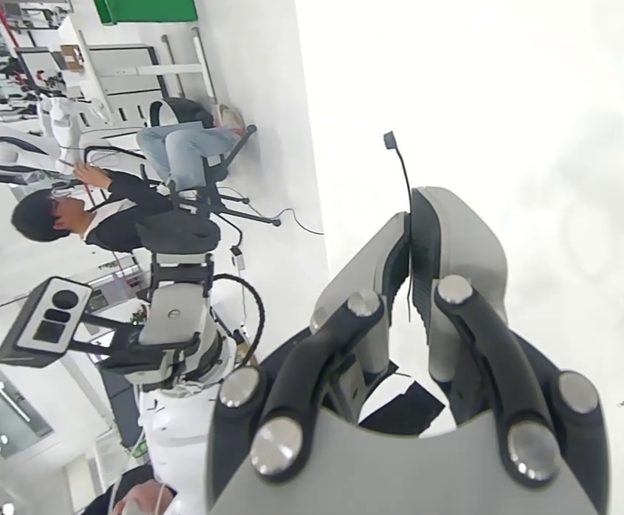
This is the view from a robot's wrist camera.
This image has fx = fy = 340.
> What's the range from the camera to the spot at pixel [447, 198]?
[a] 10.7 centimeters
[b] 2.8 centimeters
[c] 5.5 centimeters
a
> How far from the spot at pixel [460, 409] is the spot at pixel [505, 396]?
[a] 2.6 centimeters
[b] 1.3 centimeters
a
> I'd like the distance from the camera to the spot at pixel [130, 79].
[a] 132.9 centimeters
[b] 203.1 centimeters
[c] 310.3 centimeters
c
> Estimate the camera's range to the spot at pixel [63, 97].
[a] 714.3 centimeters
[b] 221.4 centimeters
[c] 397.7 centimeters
b
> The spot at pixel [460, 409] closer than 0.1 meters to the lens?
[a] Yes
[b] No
a
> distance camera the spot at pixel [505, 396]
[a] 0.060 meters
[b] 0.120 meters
a
